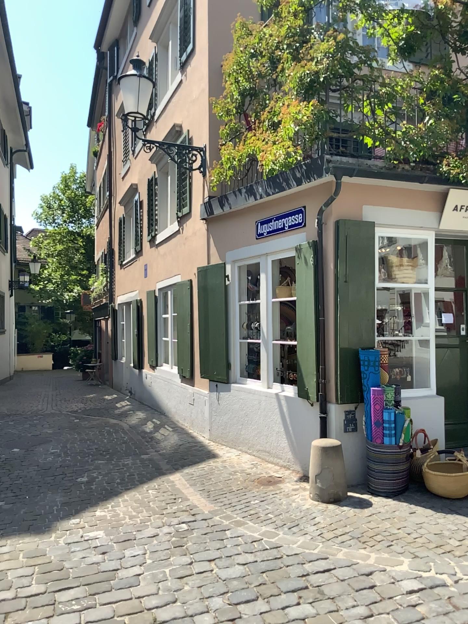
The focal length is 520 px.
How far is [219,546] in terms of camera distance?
3.59 m

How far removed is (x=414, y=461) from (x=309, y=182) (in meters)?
2.71

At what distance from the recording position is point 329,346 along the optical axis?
4.89 metres

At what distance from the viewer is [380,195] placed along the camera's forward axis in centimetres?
498

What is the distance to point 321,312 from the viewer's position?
490 cm

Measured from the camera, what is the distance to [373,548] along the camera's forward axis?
3465 mm

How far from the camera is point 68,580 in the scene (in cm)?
322

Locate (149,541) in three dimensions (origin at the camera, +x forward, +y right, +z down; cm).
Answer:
(372, -62, 166)

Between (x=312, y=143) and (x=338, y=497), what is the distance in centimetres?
320

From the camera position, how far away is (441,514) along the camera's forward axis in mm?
4078

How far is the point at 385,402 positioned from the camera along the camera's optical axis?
4566 millimetres

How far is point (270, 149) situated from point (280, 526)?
326 centimetres

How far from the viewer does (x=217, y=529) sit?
152 inches

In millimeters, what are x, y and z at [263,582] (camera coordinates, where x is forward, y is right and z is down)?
(3096, 169, 1625)

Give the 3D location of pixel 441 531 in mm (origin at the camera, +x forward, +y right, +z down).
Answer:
(3730, 1482, 1590)
